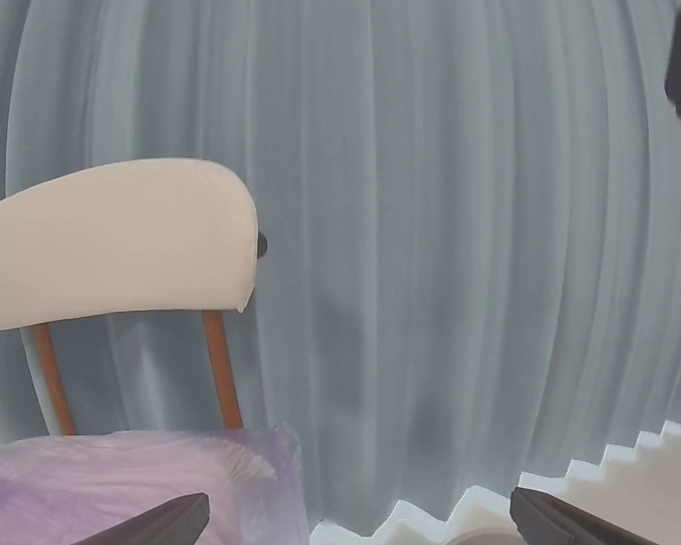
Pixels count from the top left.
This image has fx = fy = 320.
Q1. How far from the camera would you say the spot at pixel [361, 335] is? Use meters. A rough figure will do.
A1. 0.64 m

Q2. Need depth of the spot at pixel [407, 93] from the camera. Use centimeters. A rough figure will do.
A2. 60 cm

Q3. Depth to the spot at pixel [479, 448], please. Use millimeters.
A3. 791 mm

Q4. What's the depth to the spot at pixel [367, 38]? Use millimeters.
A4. 557 mm

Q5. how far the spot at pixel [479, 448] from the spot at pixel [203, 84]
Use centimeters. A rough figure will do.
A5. 109 cm

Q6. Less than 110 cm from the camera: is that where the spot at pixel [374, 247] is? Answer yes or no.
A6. yes

